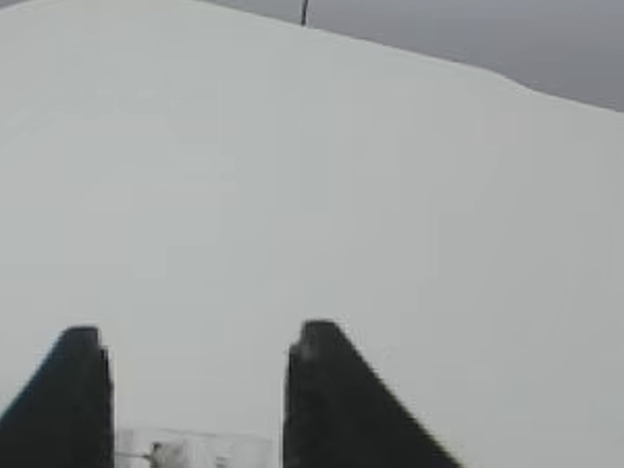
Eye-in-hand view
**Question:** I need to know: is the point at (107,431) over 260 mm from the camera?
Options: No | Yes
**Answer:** No

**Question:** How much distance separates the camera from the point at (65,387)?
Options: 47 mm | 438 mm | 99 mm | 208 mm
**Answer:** 99 mm

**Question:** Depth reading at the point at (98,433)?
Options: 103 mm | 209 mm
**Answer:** 103 mm

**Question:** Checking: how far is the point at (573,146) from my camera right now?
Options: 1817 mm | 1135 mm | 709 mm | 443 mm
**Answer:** 709 mm

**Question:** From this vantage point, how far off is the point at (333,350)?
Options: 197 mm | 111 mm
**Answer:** 111 mm

